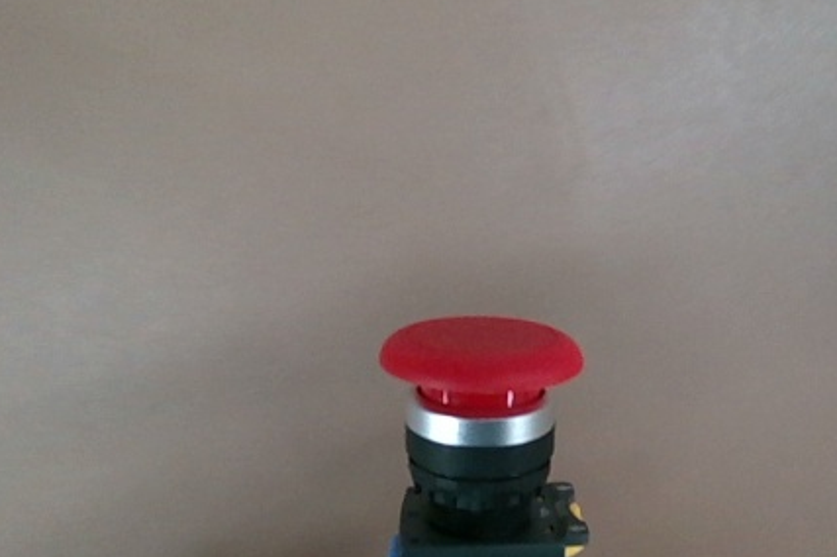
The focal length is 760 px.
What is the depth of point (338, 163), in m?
0.384
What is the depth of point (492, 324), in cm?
16.8
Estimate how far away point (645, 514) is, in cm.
41.3
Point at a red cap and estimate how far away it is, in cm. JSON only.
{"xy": [473, 365], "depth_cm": 14.4}
